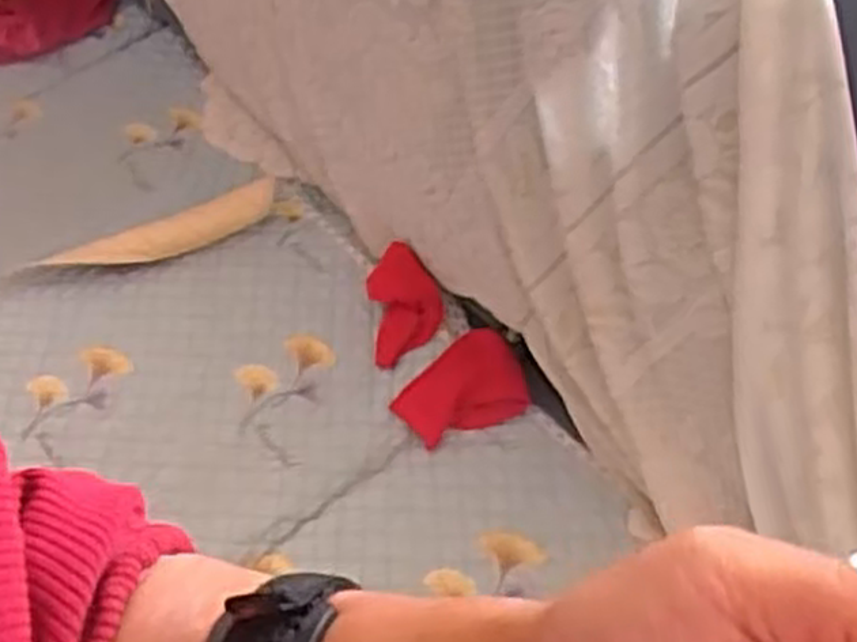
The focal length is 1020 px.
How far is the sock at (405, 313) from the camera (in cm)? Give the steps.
Edge pixels: (394, 242), (407, 354)
Real size: about 11.7 cm
Size in the image = sqrt((407 - 394)^2 + (354 - 242)^2) = 113 px
Depth = focal length * real size / size in the image = 1020 * 11.7 / 113 = 105.6 cm
